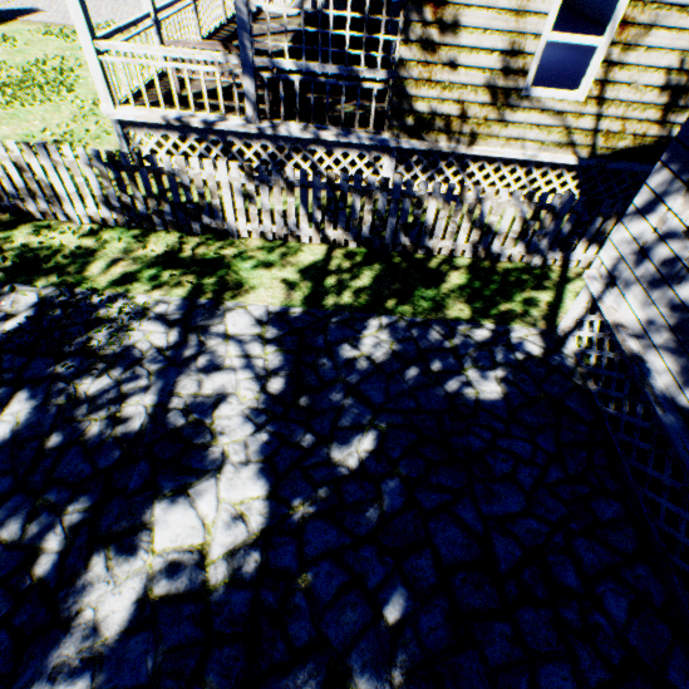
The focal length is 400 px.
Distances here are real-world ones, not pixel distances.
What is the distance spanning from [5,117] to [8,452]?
8.93 metres

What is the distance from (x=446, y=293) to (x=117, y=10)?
65.0 ft

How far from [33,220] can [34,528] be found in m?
5.18

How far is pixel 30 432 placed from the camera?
166 inches

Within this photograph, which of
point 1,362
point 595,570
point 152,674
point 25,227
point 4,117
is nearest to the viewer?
point 152,674

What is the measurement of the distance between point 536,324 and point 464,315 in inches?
40.7

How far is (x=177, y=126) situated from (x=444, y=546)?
778cm

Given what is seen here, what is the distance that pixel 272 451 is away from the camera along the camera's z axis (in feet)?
13.8

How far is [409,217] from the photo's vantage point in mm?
7317

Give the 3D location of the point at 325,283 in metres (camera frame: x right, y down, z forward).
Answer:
(-0.27, -0.93, 5.98)

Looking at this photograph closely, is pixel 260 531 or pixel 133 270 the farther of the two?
pixel 133 270

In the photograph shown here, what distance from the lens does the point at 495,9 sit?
5.53m

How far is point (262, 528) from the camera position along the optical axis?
147 inches

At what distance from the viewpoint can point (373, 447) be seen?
431 cm

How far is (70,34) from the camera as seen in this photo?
532 inches

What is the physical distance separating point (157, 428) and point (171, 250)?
3.13m

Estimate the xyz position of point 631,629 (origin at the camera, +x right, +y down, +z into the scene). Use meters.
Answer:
(2.40, 2.36, 3.39)

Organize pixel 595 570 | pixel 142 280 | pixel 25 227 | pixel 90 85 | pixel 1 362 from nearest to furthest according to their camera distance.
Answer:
1. pixel 595 570
2. pixel 1 362
3. pixel 142 280
4. pixel 25 227
5. pixel 90 85

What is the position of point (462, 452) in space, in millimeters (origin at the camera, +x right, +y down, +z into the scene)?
(1272, 1146, 4330)

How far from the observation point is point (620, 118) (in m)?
6.50

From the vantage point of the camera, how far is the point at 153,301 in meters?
5.51

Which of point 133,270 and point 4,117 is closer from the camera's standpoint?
point 133,270
